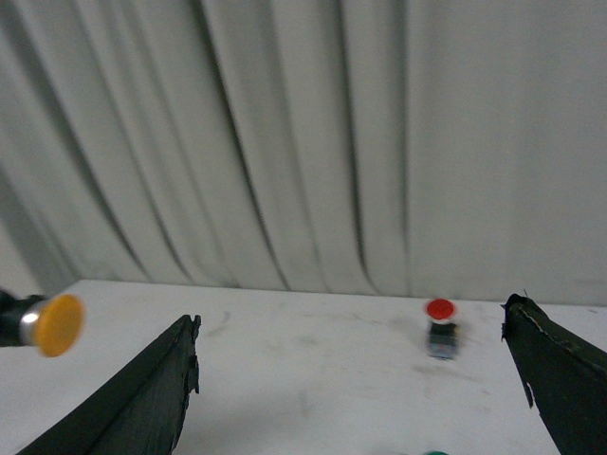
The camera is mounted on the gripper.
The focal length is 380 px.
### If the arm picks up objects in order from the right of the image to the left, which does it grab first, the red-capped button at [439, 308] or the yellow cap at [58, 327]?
the red-capped button

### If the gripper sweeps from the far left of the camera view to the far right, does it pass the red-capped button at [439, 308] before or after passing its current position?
after

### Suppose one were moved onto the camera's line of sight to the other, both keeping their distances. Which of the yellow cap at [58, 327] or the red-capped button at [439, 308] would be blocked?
the red-capped button

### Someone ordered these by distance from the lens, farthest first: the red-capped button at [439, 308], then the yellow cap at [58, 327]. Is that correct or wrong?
correct

